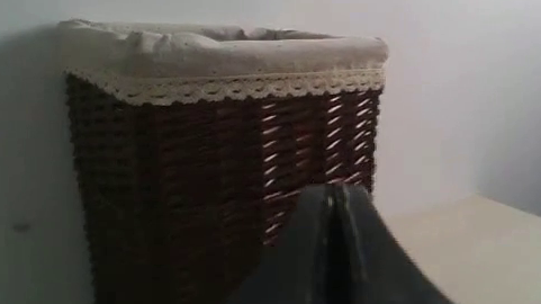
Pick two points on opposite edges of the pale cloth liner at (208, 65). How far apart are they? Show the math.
True span ~ 35.6 cm
Edges: (62, 60), (382, 72)
Span in pixels = sqrt((382 - 62)**2 + (72 - 60)**2) = 320 px
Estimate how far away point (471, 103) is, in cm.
115.4
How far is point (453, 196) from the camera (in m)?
1.158
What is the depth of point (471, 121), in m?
1.163
